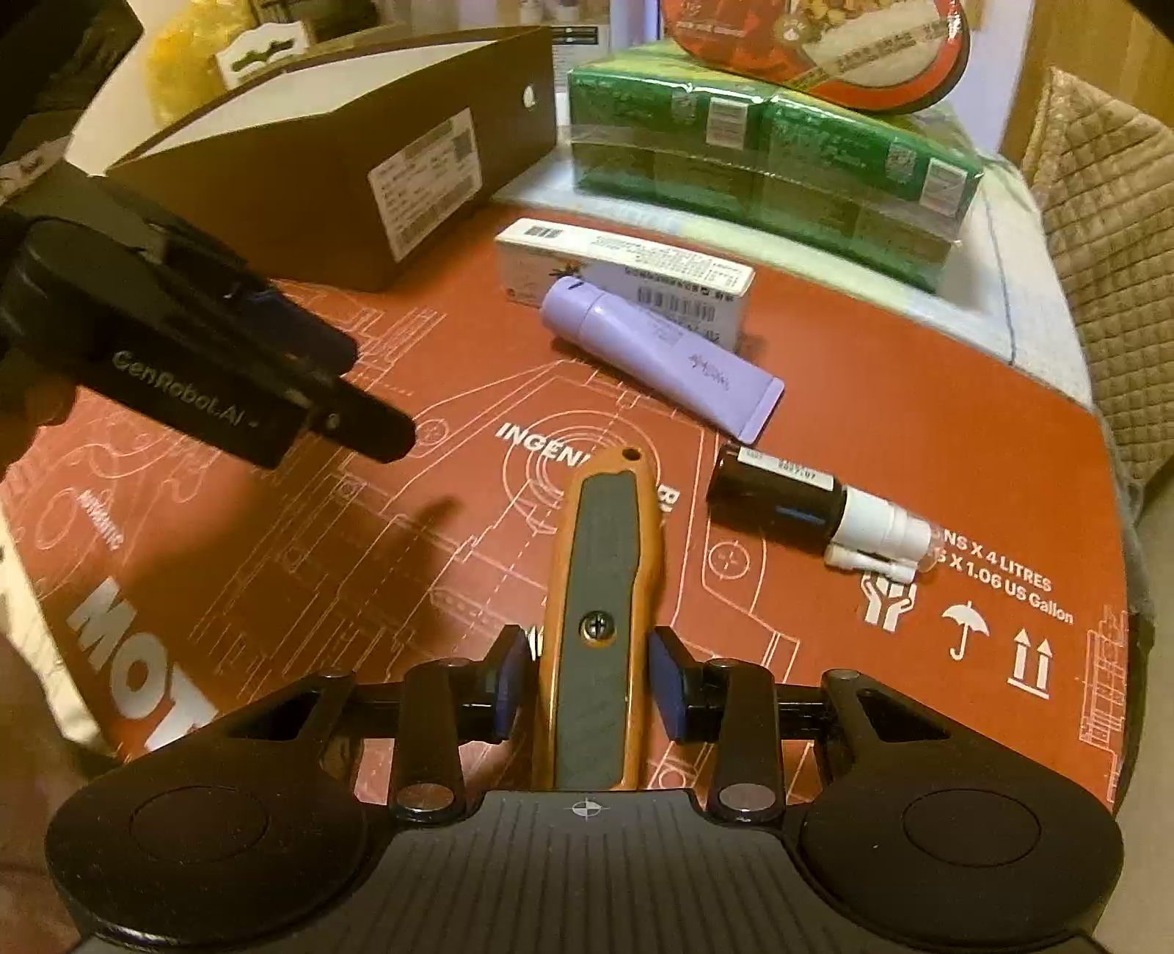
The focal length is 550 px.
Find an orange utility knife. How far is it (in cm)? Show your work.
Location: (597, 587)
Opposite edges: (545, 614), (654, 623)
Apparent size = √((654 − 545)² + (623 − 614)²) = 109 px
Physical size ≈ 2.9 cm
Depth = focal length × physical size / apparent size = 550 × 2.9 / 109 = 14.6 cm
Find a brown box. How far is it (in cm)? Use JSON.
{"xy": [330, 183], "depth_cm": 23.1}
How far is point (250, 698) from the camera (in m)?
0.161
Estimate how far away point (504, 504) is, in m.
0.205
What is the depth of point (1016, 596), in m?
0.172
